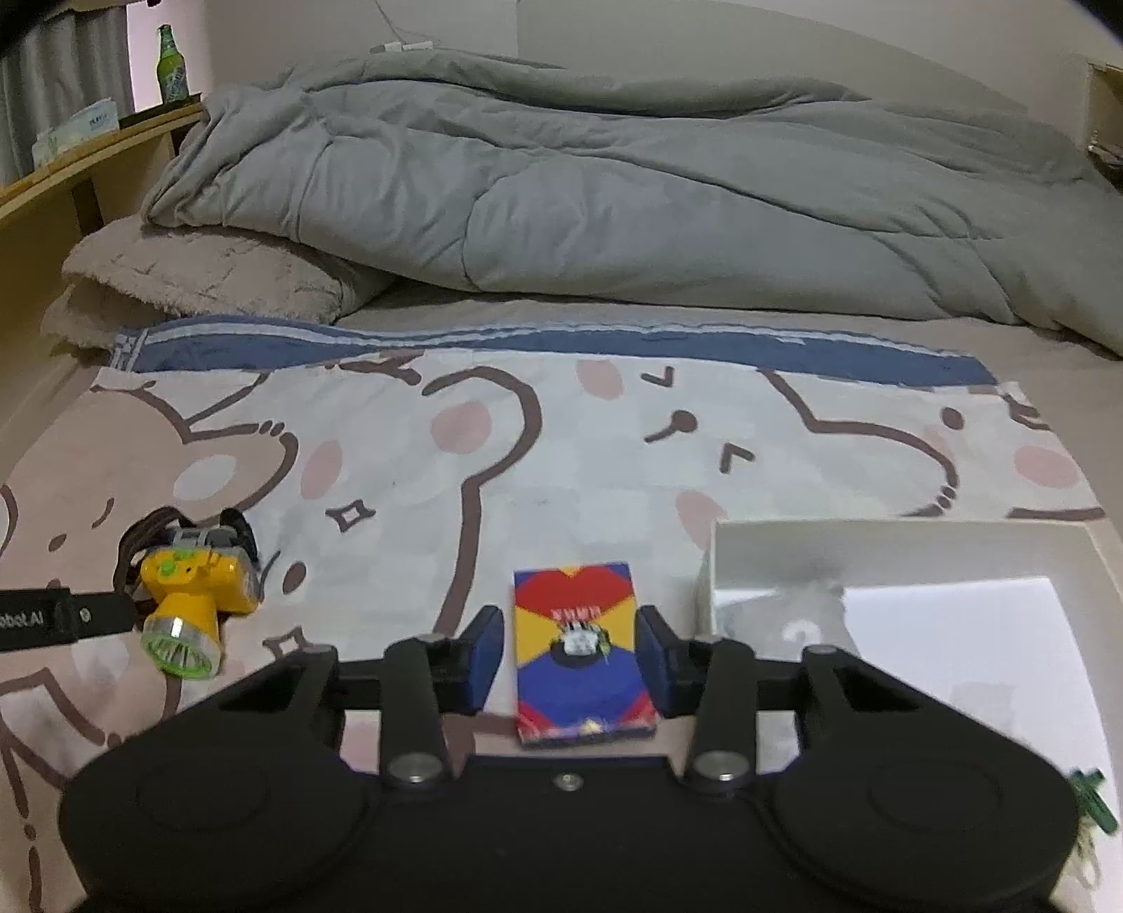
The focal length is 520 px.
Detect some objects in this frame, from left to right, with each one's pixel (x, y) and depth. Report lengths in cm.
yellow headlamp: [204, 574], 23.7 cm
gray comforter: [453, 170], 48.8 cm
playing card box: [579, 678], 21.7 cm

